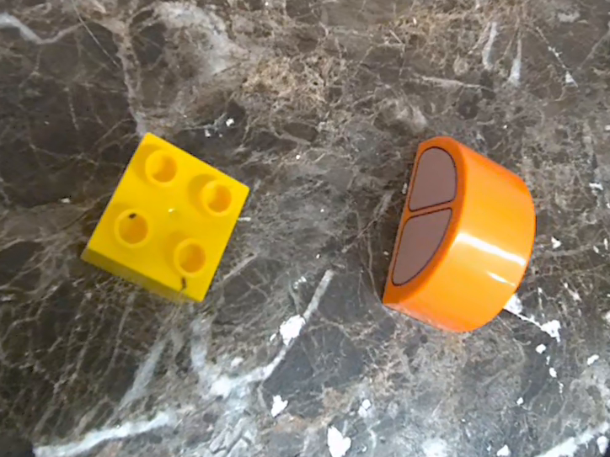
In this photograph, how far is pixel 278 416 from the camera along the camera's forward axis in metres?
0.194

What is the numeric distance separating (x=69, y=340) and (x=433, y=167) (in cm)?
13.3

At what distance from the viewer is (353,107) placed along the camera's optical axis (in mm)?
217

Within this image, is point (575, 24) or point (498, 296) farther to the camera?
point (575, 24)

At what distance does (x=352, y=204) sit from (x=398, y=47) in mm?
68

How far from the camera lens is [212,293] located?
0.189 meters

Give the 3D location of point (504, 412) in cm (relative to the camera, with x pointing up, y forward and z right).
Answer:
(-6.6, 23.0, 7.8)

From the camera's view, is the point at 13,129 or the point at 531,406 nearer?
the point at 13,129

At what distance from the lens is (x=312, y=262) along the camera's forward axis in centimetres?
20.4

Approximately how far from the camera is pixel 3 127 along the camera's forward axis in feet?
0.551

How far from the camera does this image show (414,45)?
232 millimetres

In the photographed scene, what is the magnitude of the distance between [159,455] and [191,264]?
0.208 ft

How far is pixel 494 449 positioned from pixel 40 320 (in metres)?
0.168

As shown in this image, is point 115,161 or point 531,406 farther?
point 531,406

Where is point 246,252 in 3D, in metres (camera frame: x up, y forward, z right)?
(-0.007, 0.194, -0.020)

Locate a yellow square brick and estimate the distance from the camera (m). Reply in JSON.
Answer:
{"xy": [167, 216], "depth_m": 0.146}

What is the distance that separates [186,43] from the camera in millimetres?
193

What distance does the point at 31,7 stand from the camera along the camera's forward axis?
0.174 metres
